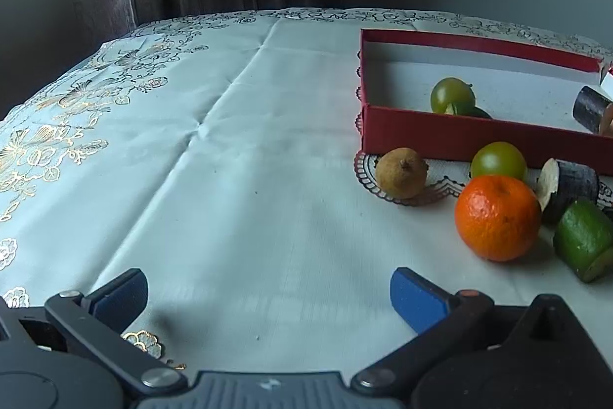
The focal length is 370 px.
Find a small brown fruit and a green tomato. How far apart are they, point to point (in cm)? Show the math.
Small brown fruit: at (402, 171), depth ≈ 18.5 cm
Green tomato: at (501, 157), depth ≈ 17.4 cm
Difference across the image ≈ 5.8 cm
Depth difference = 18.5 - 17.4 = 1.1 cm
Distance = √(difference across the image² + depth difference²) = √(5.8² + 1.1²) = 5.9 cm
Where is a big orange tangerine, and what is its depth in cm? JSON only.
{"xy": [498, 213], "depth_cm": 14.4}
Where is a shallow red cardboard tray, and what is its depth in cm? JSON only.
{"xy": [528, 86], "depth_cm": 30.2}
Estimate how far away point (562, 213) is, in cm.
15.4
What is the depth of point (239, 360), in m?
0.132
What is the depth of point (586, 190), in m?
0.145
